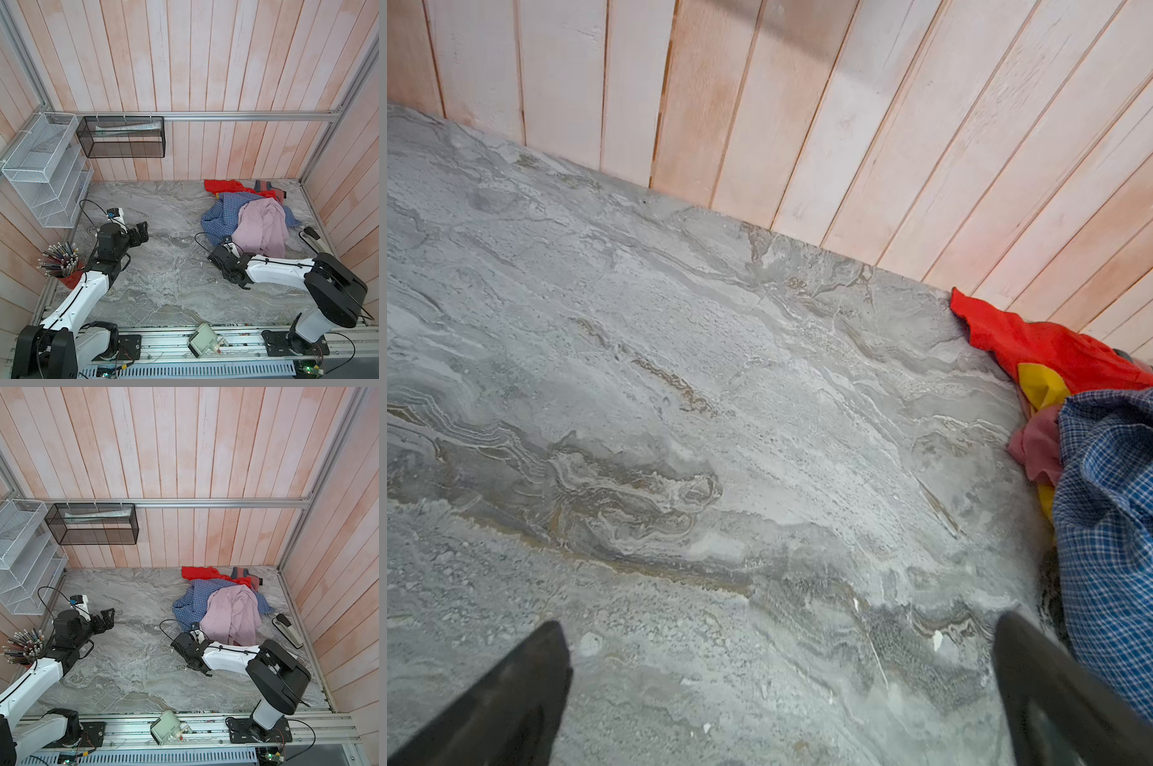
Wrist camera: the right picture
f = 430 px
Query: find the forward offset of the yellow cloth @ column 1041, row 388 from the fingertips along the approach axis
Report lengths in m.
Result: 0.33
